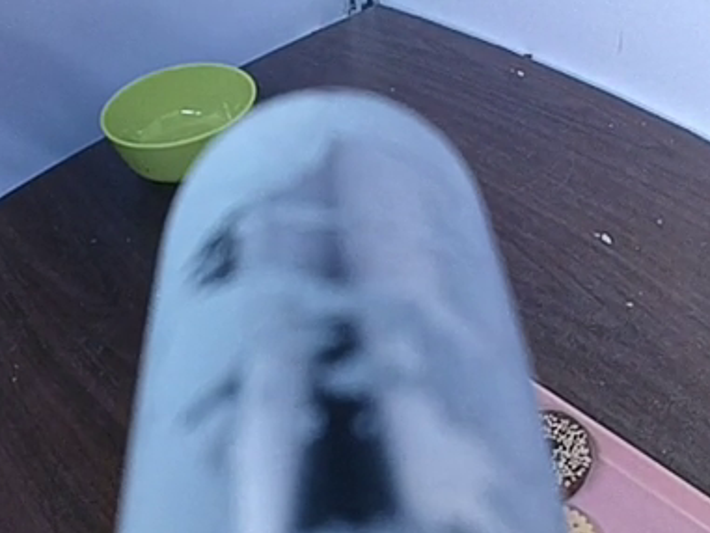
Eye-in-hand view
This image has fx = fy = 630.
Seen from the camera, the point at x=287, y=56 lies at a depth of 0.573 meters.
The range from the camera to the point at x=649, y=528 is 0.252 meters.
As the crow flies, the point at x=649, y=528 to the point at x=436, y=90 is 0.382 meters.
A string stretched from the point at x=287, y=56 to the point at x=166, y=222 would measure 0.242 meters.
